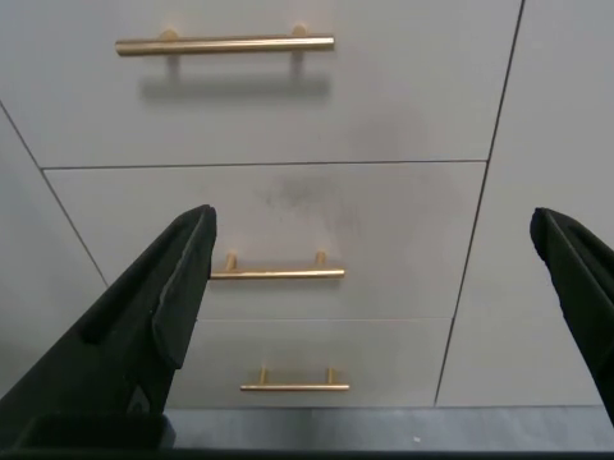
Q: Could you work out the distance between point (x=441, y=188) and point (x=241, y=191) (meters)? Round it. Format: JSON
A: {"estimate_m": 0.20}
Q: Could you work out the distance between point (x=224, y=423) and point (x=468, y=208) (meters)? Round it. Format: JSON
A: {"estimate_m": 0.61}
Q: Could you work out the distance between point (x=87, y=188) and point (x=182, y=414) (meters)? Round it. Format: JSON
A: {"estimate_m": 0.54}
